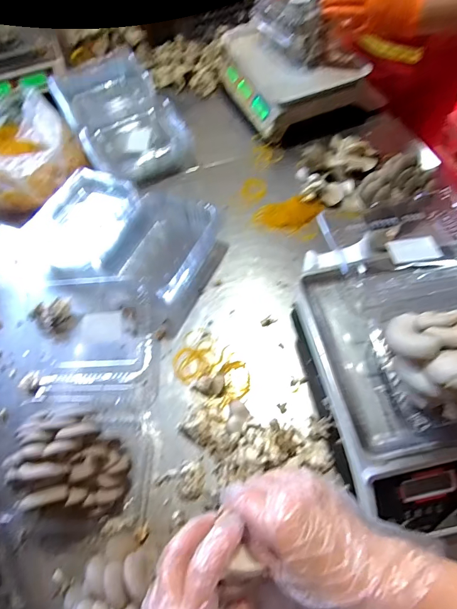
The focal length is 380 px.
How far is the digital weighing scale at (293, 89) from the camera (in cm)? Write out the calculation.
Edges: (229, 96), (381, 96)
Actual size ≈ 33.5 cm
Apparent size = 381 − 229 = 152 px
Distance from the camera = focal length × actual size ÷ apparent size = 380 × 33.5 ÷ 152 = 83.8 cm
